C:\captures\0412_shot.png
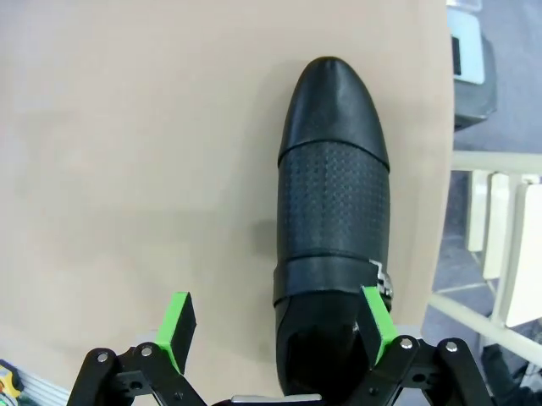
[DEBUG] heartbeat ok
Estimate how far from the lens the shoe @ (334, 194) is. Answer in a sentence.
The z-distance from the camera to the shoe @ (334, 194) is 190 mm.
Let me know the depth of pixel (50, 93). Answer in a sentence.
The scene depth at pixel (50, 93) is 248 mm.
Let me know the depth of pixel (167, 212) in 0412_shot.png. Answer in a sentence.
In camera coordinates, pixel (167, 212) in 0412_shot.png has a depth of 262 mm.
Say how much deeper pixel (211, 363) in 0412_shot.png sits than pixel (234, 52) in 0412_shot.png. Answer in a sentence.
Pixel (211, 363) in 0412_shot.png is farther from the camera than pixel (234, 52) in 0412_shot.png by 60 mm.
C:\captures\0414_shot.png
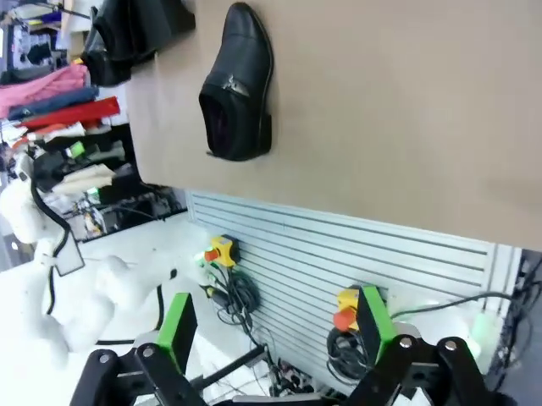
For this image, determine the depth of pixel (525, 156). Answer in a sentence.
In camera coordinates, pixel (525, 156) has a depth of 237 mm.
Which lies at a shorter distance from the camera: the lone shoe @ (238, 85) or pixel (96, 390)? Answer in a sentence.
Looking at the lone shoe @ (238, 85) and pixel (96, 390), what sits nearer the lens is pixel (96, 390).
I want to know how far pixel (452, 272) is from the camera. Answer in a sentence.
Pixel (452, 272) sits 463 mm from the camera.
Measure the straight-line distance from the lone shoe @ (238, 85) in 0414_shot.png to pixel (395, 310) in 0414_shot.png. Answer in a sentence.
As the crow flies, the lone shoe @ (238, 85) in 0414_shot.png to pixel (395, 310) in 0414_shot.png is 513 mm.
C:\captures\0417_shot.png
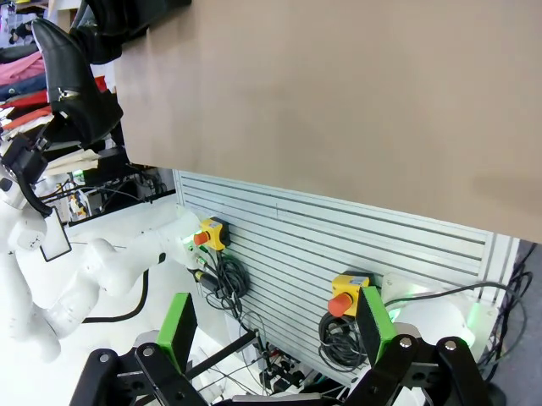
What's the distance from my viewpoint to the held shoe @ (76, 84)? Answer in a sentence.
In this image, the depth of the held shoe @ (76, 84) is roughly 419 mm.
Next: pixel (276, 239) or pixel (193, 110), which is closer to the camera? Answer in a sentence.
Of pixel (276, 239) and pixel (193, 110), the lower depth value goes to pixel (193, 110).
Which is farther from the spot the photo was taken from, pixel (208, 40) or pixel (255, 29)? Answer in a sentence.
Out of pixel (208, 40) and pixel (255, 29), the one further from the camera is pixel (208, 40).
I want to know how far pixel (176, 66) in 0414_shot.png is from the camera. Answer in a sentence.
Pixel (176, 66) in 0414_shot.png has a depth from the camera of 672 mm.
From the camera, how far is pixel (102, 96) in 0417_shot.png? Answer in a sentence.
From the look of it, pixel (102, 96) in 0417_shot.png is 466 mm from the camera.
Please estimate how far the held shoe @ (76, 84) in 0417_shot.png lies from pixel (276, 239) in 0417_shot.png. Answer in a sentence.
A straight line from the held shoe @ (76, 84) in 0417_shot.png to pixel (276, 239) in 0417_shot.png would be 582 mm long.
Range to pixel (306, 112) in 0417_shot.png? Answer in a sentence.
Pixel (306, 112) in 0417_shot.png appears at a camera distance of 433 mm.
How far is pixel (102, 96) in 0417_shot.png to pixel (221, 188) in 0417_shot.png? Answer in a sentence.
The straight-line distance between pixel (102, 96) in 0417_shot.png and pixel (221, 188) in 0417_shot.png is 475 mm.
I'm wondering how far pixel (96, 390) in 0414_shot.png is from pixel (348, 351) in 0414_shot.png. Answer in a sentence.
From pixel (348, 351) in 0414_shot.png to pixel (96, 390) in 0414_shot.png it is 709 mm.
